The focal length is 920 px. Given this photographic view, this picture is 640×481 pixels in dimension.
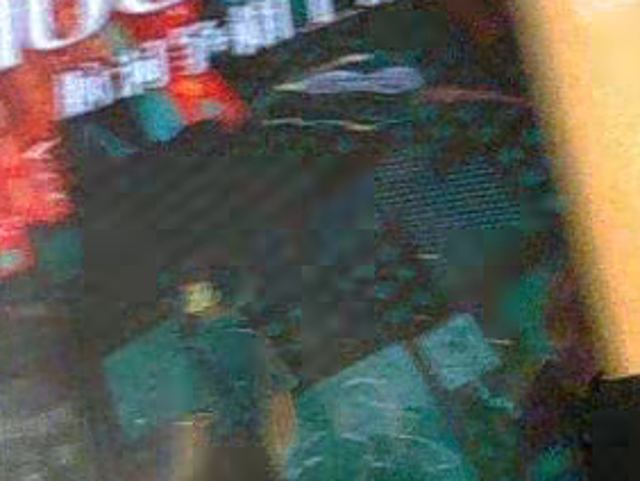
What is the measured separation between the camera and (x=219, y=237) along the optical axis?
0.461 feet

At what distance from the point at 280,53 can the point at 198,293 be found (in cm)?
4.1

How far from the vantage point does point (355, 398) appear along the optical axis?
4.85 inches

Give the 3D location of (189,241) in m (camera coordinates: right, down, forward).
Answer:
(-0.021, 0.000, 0.142)

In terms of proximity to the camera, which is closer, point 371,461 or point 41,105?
point 371,461

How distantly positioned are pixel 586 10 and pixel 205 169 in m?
0.062

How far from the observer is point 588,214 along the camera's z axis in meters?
0.131

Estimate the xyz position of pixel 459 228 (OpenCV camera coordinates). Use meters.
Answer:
(0.019, -0.002, 0.128)

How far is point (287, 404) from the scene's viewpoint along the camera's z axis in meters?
0.126

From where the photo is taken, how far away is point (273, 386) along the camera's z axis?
0.128 m

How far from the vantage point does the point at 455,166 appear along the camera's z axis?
0.435 feet

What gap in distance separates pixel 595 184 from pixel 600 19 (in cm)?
2.6

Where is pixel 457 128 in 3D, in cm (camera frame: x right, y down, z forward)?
(1.9, -1.6, 13.5)

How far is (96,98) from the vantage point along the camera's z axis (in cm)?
15.8

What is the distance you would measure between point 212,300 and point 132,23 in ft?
0.181

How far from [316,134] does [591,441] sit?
0.063 meters

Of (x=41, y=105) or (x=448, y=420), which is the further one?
(x=41, y=105)

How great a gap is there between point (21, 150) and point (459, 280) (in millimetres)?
82

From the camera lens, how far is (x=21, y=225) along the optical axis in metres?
0.154

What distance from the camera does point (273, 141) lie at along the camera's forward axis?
144mm
